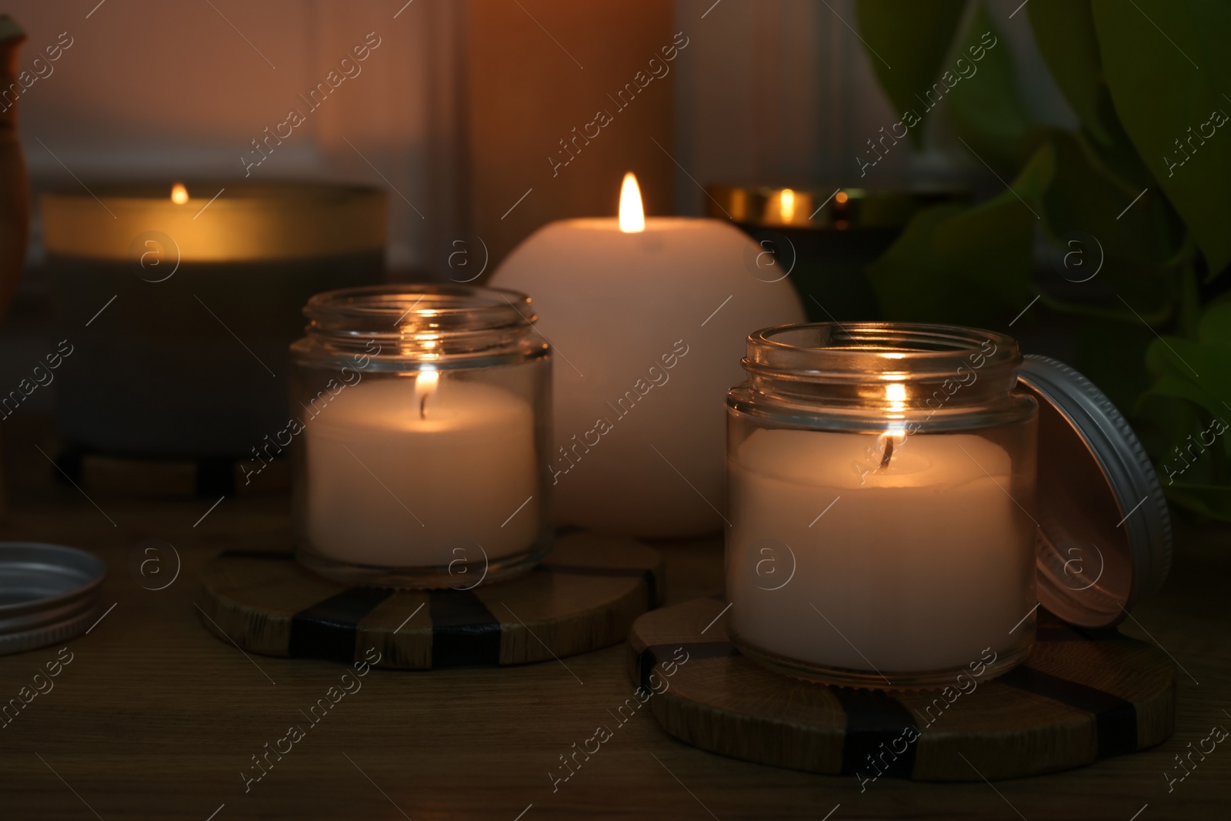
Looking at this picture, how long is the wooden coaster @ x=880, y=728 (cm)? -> 10.5 cm.
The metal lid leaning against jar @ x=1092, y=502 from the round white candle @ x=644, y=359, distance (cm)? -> Around 12.1 cm, point to point.
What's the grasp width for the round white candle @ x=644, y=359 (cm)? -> That'd be about 8.0 cm.
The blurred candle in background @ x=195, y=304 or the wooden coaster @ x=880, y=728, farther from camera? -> Looks like the blurred candle in background.
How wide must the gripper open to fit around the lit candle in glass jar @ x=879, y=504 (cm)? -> Looks like 6.1 cm.
